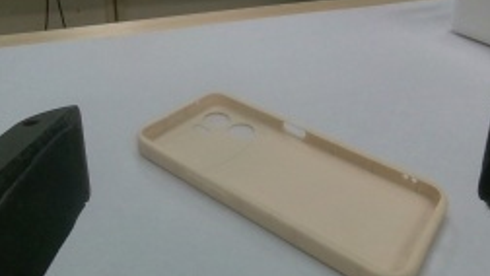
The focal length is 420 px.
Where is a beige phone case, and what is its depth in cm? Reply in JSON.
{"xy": [356, 212], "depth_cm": 21.9}
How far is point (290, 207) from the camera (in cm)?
22.0
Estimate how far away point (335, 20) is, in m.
0.50
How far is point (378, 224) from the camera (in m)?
0.21
